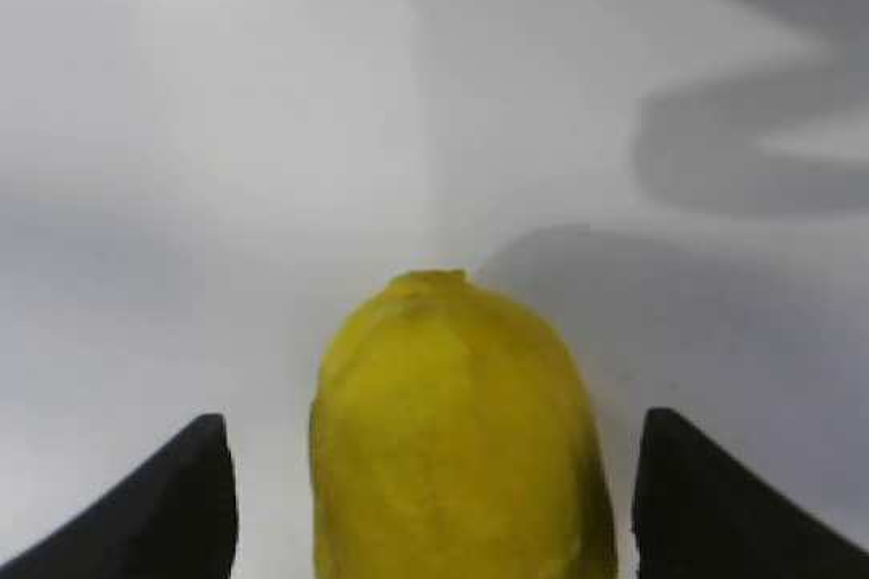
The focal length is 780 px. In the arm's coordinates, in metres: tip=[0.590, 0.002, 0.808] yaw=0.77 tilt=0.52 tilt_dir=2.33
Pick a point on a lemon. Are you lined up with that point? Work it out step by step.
Lemon: pixel (465, 560)
Going straight down, the gripper lands at: (432, 465)
Error right in the image ≈ 0.004 m
Error up in the image ≈ -0.011 m
Image right, in the arm's axes = (cos(yaw), sin(yaw)) = (cos(0.77), sin(0.77)) = (0.718, 0.696)
Image up, in the arm's axes = (-sin(yaw), cos(yaw)) = (-0.696, 0.718)
Move = error right × image right + error up × image up = 0.004 × (0.718, 0.696) + (-0.011) × (-0.696, 0.718) = (0.011, -0.005) m
Target = tip + move = (0.590, 0.002) + (0.011, -0.005) = (0.601, -0.003) m
Length of the move = √(0.011² + (-0.005)²) = 0.012 m
Lined up (within 0.02 m)? 0.012 < 0.02, so yes
